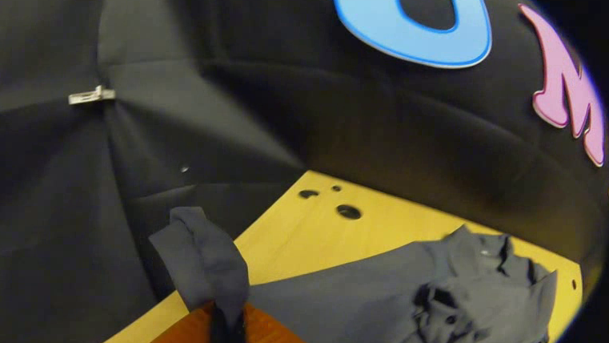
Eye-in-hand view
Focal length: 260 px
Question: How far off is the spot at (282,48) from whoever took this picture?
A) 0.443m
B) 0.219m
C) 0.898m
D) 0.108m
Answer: A

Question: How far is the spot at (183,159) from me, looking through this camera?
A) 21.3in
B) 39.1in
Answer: A

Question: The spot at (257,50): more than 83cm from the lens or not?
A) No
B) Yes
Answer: A

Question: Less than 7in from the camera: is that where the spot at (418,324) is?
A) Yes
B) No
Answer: B

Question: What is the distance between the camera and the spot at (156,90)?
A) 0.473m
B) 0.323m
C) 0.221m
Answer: A

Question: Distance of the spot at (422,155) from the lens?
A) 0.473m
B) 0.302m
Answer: A

